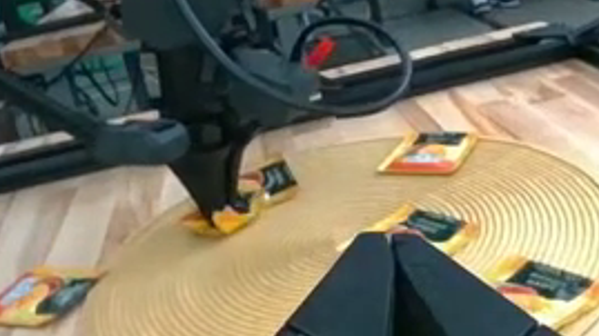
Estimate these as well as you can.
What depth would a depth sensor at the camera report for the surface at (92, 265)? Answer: 0.563 m
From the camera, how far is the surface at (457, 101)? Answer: 0.728 m
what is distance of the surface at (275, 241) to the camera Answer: 0.530 m
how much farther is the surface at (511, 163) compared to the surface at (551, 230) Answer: 0.104 m
